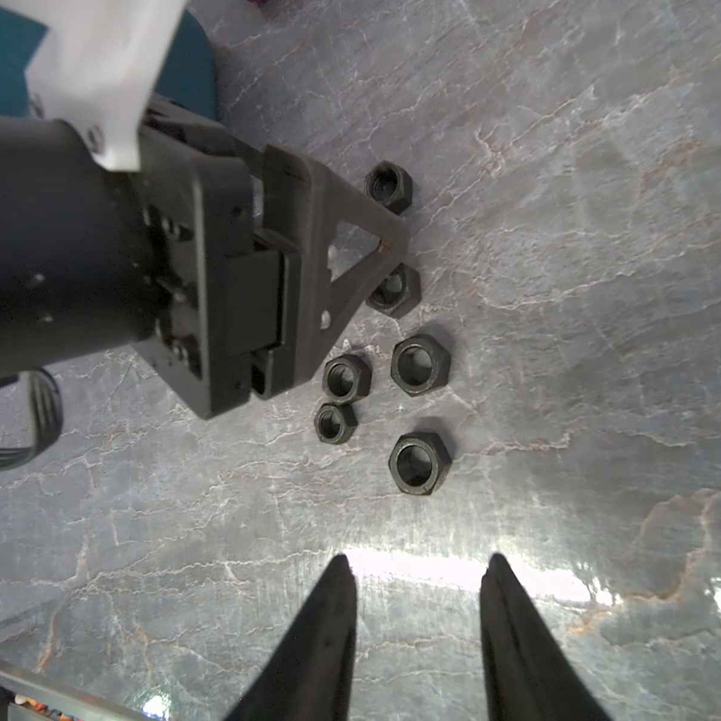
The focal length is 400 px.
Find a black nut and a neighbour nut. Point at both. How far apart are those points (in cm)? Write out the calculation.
Black nut: at (420, 459), depth: about 18.2 cm
Neighbour nut: at (396, 296), depth: about 18.5 cm
Difference in the image plane: about 7.0 cm
Depth difference = 18.5 - 18.2 = 0.3 cm
Straight-line distance = sqrt(difference in the image plane^2 + depth difference^2) = sqrt(7.0^2 + 0.3^2) = 7.0 cm
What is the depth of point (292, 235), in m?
0.114
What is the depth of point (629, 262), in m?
0.156
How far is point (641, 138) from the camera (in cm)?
15.7
